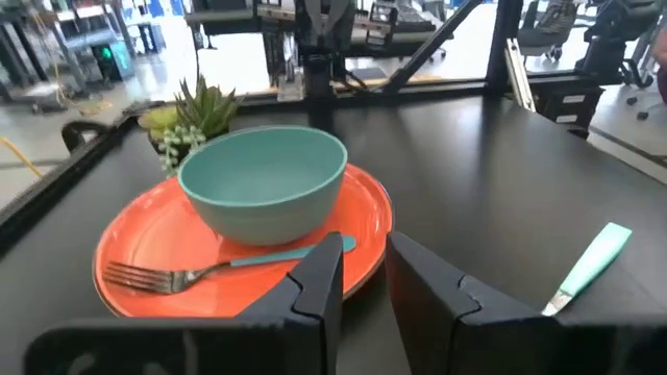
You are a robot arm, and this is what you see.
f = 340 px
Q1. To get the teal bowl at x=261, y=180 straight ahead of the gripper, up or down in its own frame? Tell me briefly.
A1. You'd move down.

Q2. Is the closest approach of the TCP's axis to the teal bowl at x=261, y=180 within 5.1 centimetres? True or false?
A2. False.

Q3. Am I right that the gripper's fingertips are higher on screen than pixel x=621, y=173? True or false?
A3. False.

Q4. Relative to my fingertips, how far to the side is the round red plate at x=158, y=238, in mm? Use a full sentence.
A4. The left/right displacement of the round red plate at x=158, y=238 relative to the tool tip is 180 millimetres to the left.

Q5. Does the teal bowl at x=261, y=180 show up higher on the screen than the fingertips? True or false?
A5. True.

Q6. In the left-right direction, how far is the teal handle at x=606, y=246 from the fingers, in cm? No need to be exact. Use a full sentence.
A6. The sideways correction needed to align the end effector with the teal handle at x=606, y=246 is 22 centimetres to the right.

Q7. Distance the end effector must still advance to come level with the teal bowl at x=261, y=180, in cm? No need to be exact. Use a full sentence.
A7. In the gripper's forward direction, the gap from the tips to the teal bowl at x=261, y=180 measures 25 centimetres.

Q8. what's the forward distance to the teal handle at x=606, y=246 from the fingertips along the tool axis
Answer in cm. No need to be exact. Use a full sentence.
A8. Looking down the gripper's axis, the fingertips are behind the teal handle at x=606, y=246 by 16 centimetres.

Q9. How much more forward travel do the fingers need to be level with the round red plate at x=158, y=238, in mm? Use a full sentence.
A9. Looking down the gripper's axis, the fingertips are behind the round red plate at x=158, y=238 by 189 millimetres.

